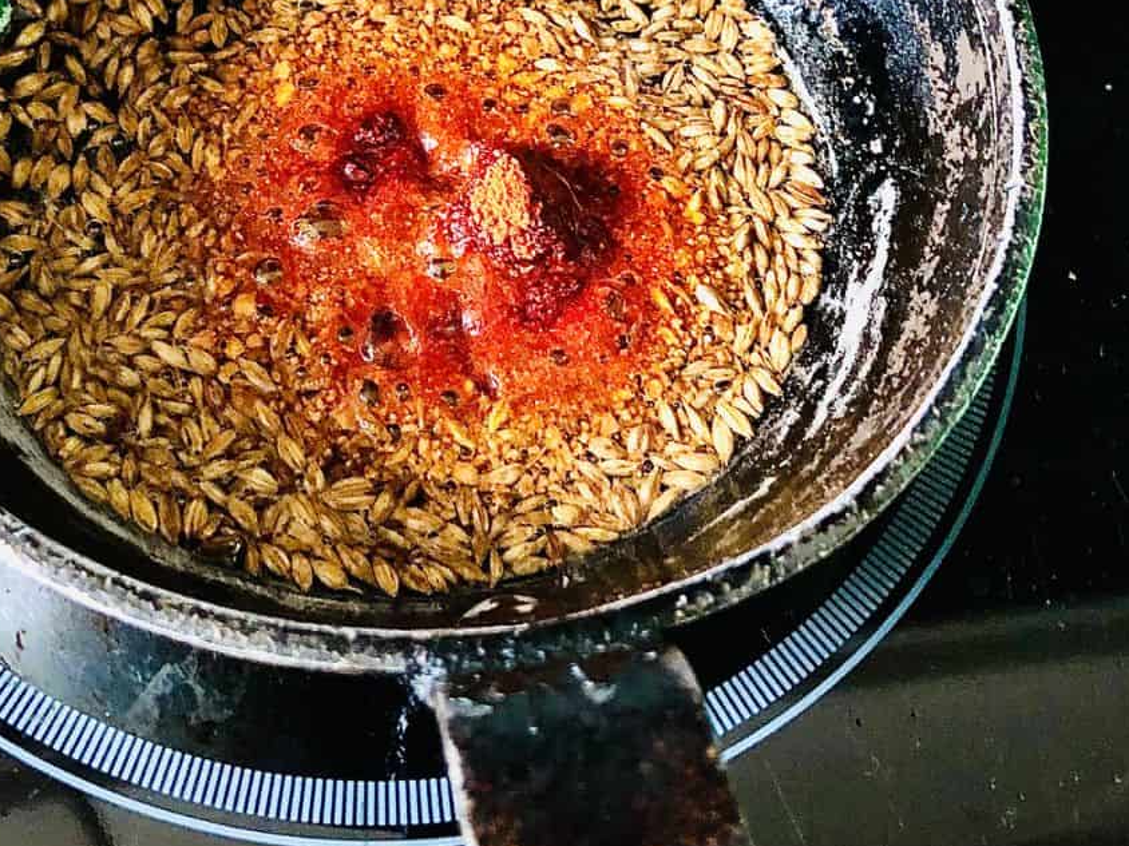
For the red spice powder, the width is 0.054m.
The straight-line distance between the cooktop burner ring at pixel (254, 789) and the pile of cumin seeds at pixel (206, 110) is 0.080m.
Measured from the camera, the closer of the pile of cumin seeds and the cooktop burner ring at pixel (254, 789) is the cooktop burner ring.
